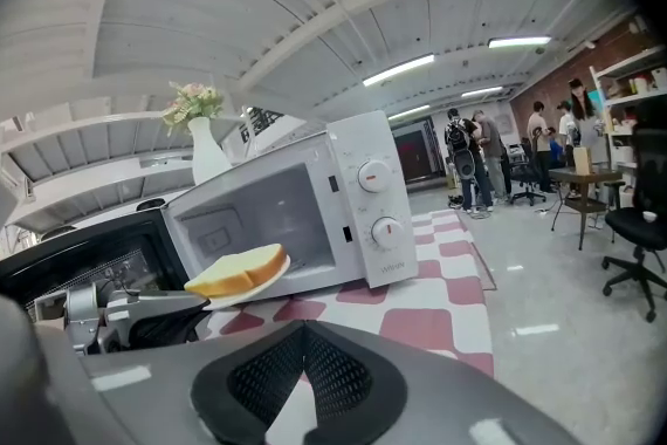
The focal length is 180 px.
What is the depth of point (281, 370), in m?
0.081
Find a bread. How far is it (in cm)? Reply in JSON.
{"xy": [242, 269], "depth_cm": 20.7}
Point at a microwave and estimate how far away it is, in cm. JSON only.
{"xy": [320, 207], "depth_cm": 26.1}
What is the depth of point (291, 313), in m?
0.279
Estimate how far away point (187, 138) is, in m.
1.389
